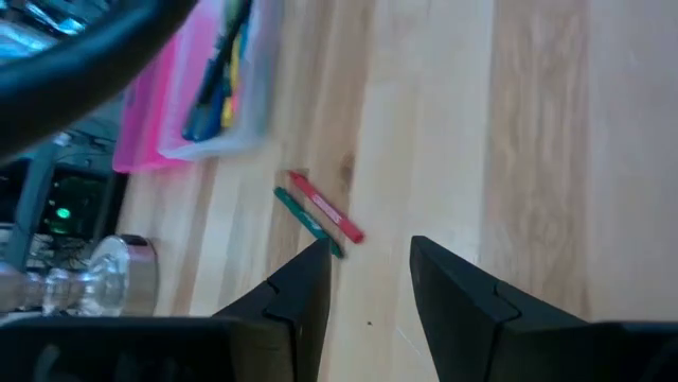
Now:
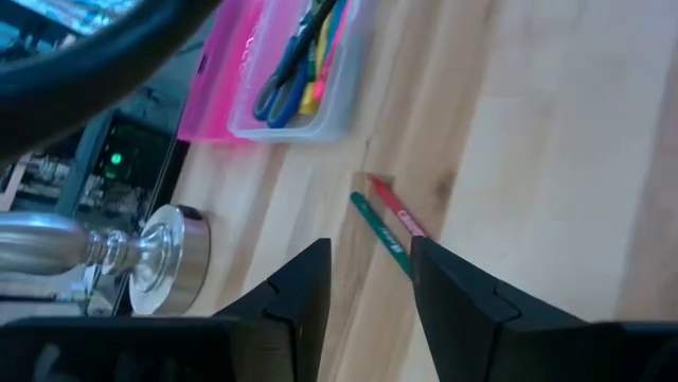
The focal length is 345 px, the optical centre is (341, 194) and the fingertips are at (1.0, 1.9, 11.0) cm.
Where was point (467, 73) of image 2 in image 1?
[356, 70]
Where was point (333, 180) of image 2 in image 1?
[259, 185]
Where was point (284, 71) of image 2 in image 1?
[203, 93]
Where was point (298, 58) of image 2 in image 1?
[214, 80]
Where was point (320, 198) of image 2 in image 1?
[250, 202]
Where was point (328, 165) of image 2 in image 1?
[253, 171]
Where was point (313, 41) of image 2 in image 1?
[226, 62]
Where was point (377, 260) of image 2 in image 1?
[302, 243]
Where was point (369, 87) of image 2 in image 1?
[281, 95]
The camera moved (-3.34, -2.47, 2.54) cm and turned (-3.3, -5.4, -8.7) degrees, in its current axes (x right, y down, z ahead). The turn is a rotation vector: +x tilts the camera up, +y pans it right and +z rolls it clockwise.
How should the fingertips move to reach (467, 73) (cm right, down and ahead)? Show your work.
In image 1: (356, 70)
Lens distortion: small
With the camera's turn undone = (356, 70) rotated by (3.3, 5.4, 8.7) degrees = (410, 52)
Disparity in x = 410 - 467 = -57 px
Pixels from centre = 410 - 341 = 69 px
Depth = (focal length * move right - pixels from centre * move ahead) / disparity = (345 * (-3.34) - 69 * 2.54) / (-57) = (-1152.3 - 175.26) / (-57) = -1327.56 / (-57) = 23.3 cm
Right of the camera = (x - centre x) * depth / focal length = (467 - 341) * 23.3 / 345 = 8.5 cm
Down from the camera = (y - centre y) * depth / focal length = (73 - 194) * 23.3 / 345 = -8.2 cm
Offset = (right, down, depth) - fingertips = (8.5, -8.2, 23.3) - (1.0, 1.9, 11.0) = (7.5, -10.1, 12.3) cm
Between the fingers? no
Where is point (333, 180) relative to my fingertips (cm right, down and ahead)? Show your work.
In image 1: (259, 185)
Lens distortion: small
With the camera's turn undone = (259, 185) rotated by (3.3, 5.4, 8.7) degrees = (296, 156)
Disparity in x = 296 - 333 = -37 px
Pixels from centre = 296 - 341 = -45 px
Depth = (focal length * move right - pixels from centre * move ahead) / disparity = (345 * (-3.34) - (-45) * 2.54) / (-37) = (-1152.3 - (-114.3)) / (-37) = -1038 / (-37) = 28.1 cm
Right of the camera = (x - centre x) * depth / focal length = (333 - 341) * 28.1 / 345 = -0.7 cm
Down from the camera = (y - centre y) * depth / focal length = (180 - 194) * 28.1 / 345 = -1.1 cm
Offset = (right, down, depth) - fingertips = (-0.7, -1.1, 28.1) - (1.0, 1.9, 11.0) = (-1.7, -3.0, 17.1) cm
Between the fingers? no
